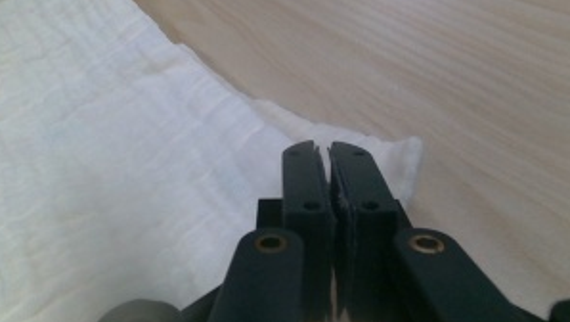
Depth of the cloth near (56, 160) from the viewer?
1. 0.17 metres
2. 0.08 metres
1. 0.17 metres

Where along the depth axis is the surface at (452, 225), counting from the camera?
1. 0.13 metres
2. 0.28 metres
1. 0.13 metres

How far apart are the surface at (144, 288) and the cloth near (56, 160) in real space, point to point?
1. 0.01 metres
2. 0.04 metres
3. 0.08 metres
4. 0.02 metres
3. 0.08 metres

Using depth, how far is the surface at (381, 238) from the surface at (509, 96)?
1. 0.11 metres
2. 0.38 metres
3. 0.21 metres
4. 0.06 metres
1. 0.11 metres

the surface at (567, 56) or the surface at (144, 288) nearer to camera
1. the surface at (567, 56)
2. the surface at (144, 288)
2. the surface at (144, 288)

